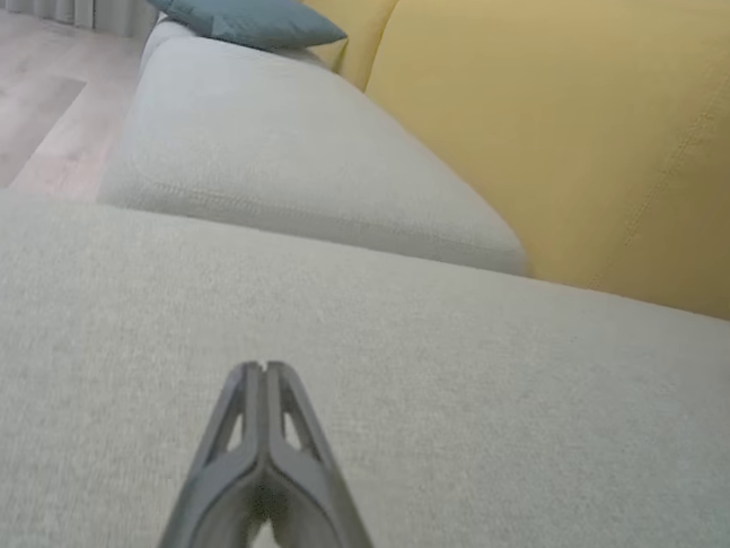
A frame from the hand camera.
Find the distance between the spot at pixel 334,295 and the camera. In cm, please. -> about 38 cm
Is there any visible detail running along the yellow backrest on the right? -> A line of stitching
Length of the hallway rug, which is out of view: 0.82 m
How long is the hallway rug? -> The hallway rug is 0.82 m long.
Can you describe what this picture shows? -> A grey gripper points over a light grey sofa with yellow backrests, with a blue pillow at the far end and pale wood-look flooring at the upper left.
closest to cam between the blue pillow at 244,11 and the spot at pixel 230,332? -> the spot at pixel 230,332
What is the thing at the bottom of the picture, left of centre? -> A grey two-fingered gripper
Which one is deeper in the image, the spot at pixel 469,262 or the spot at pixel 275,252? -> the spot at pixel 469,262
